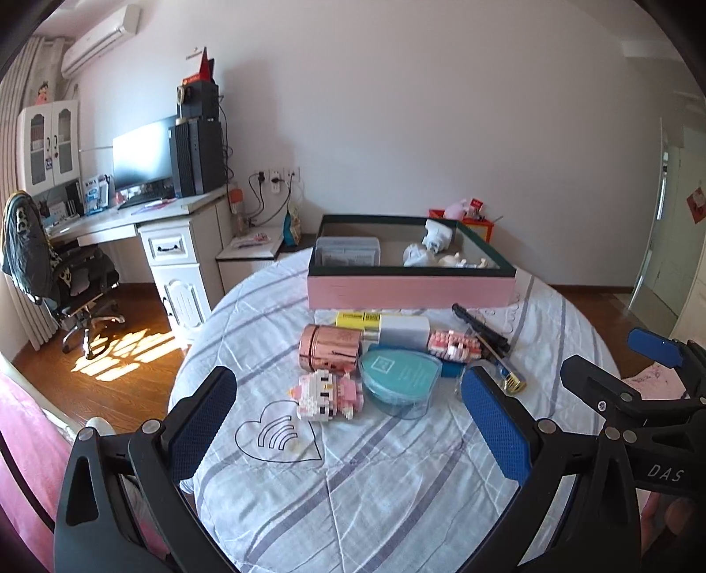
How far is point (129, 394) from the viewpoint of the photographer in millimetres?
921

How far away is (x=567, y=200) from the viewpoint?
1.382 meters

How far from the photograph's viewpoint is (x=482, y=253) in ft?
1.352

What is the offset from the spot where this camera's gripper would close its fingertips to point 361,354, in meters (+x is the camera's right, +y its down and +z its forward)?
(0.014, 0.024, 0.113)

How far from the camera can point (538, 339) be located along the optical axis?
0.273 meters

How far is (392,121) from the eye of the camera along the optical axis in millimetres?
1222

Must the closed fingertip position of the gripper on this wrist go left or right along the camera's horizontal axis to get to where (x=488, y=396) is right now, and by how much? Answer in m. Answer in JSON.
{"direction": "right", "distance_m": 0.052}

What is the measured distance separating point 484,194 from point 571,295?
1.259 m

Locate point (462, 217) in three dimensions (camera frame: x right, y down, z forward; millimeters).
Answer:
(620, -387, 1323)

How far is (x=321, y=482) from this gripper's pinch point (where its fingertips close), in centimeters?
9.9

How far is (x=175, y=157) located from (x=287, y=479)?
4.304ft

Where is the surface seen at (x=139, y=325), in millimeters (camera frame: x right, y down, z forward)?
(-1321, 227, 1354)

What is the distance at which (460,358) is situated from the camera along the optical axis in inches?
8.85

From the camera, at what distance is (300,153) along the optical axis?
4.253 ft

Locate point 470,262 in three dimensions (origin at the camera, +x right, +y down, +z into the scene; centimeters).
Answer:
(22.6, -5.1, 45.7)

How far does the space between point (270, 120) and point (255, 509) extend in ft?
5.027

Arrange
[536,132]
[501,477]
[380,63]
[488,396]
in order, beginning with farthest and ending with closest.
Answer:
[536,132], [380,63], [501,477], [488,396]

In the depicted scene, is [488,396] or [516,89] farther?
[516,89]

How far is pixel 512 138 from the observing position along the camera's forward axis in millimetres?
1224

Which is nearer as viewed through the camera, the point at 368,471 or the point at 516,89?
the point at 368,471

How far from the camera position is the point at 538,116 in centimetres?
112.4

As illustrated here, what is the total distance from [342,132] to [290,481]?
145.6 cm

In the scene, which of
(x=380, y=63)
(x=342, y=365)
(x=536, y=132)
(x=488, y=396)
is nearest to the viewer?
(x=488, y=396)

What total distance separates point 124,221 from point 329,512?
1325 mm

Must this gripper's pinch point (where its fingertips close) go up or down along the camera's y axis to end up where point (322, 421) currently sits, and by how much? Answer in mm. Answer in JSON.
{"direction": "down", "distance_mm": 67}

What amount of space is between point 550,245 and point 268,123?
201.0 cm

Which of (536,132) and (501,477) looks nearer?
(501,477)
